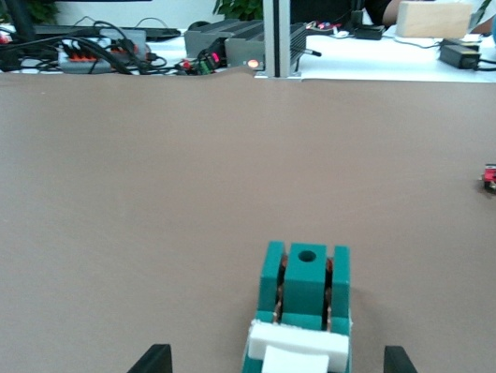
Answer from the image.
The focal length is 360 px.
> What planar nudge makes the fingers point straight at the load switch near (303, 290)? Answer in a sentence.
The end effector points straight at the load switch near (303, 290) after shifting 1.2 centimeters right and 3.5 centimeters up.
